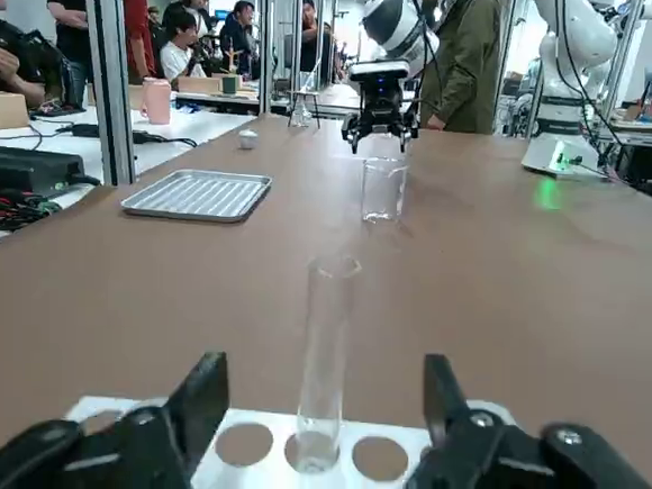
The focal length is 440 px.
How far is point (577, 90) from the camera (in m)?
1.16
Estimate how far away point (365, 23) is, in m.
0.83
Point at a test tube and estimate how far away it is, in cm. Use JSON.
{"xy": [334, 274], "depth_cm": 15.5}
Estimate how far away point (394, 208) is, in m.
0.71
